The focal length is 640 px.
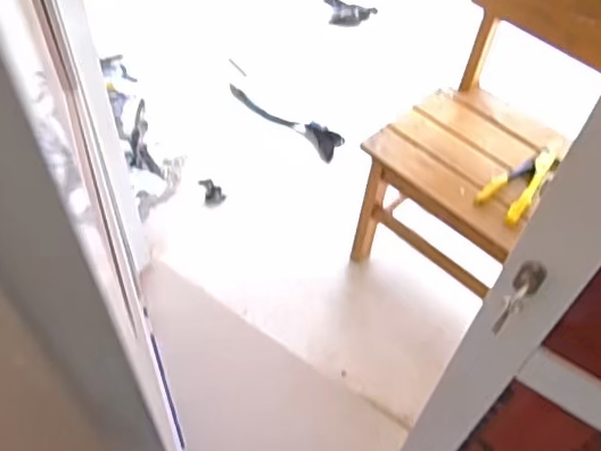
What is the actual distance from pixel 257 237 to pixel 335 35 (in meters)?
0.949

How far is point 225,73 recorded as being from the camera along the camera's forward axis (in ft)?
7.380

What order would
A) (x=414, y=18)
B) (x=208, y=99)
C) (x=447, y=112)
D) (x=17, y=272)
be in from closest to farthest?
(x=17, y=272) < (x=447, y=112) < (x=208, y=99) < (x=414, y=18)

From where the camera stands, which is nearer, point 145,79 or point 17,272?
point 17,272

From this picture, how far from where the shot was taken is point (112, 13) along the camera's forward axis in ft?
7.739

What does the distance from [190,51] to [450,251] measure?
1285 millimetres

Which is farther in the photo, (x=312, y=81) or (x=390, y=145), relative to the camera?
(x=312, y=81)

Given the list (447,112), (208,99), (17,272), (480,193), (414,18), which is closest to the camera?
(17,272)

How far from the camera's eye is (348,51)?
90.20 inches

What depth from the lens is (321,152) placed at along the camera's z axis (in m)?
2.018

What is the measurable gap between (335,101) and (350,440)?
111.4 cm

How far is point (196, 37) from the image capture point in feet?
7.784

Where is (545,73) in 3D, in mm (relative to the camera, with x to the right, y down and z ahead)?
(588, -365, 1526)

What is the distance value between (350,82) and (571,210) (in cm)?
164.6

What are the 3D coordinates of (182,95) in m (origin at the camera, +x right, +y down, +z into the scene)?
(-0.400, -0.442, 2.158)

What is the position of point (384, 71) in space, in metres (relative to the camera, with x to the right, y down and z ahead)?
(0.288, -0.530, 2.187)

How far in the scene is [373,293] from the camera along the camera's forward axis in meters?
1.747

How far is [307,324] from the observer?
1.685 metres

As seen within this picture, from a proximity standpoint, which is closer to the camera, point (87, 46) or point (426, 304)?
point (87, 46)

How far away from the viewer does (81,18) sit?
1.068 metres

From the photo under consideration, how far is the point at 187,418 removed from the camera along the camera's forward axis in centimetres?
152.2

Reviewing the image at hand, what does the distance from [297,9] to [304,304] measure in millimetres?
1310

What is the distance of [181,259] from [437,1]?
1449mm
